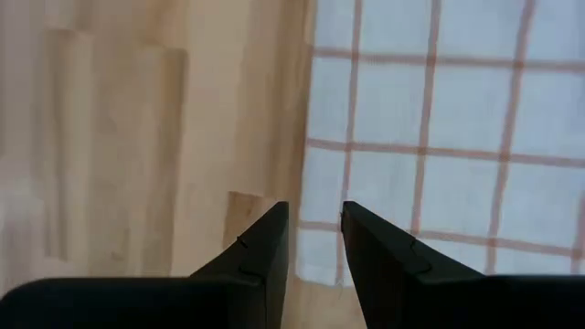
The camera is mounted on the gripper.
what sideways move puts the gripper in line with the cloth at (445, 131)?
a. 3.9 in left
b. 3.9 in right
b.
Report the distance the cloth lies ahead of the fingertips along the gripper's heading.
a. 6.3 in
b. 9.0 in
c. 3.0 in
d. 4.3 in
d.
